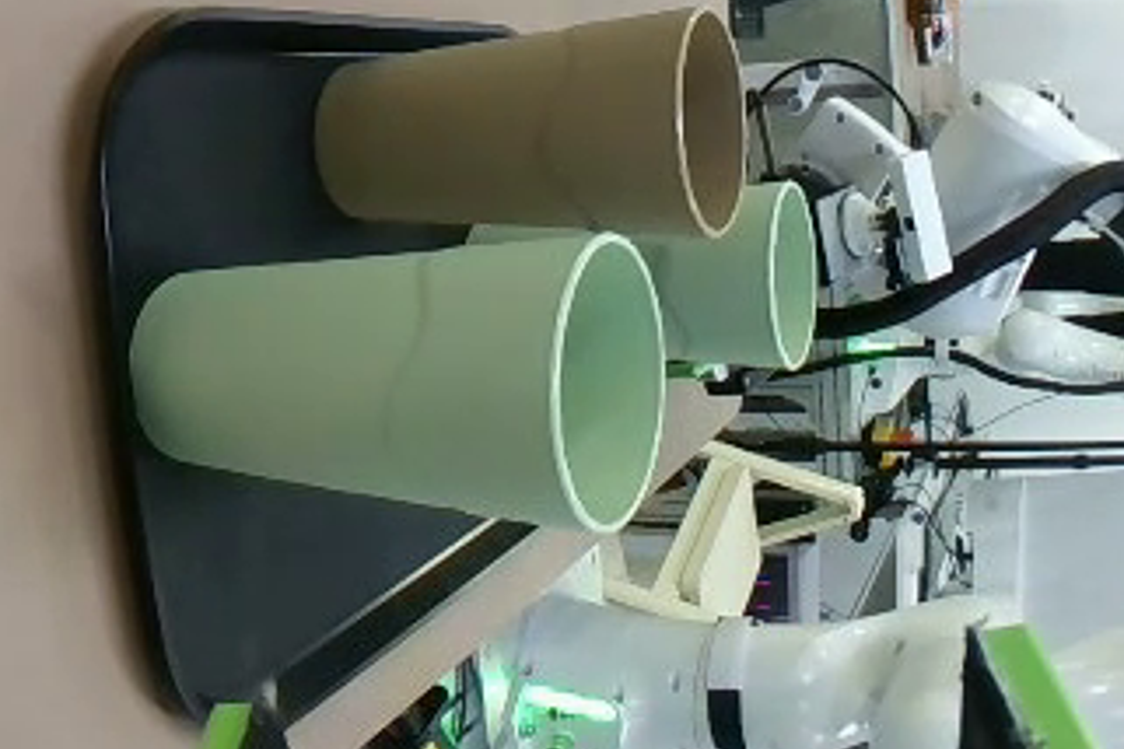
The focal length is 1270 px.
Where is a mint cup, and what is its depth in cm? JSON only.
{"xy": [460, 379], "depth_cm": 32.0}
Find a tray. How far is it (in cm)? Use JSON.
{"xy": [281, 582], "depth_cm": 46.6}
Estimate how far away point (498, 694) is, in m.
0.862
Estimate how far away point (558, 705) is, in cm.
86.4
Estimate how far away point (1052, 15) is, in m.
3.152
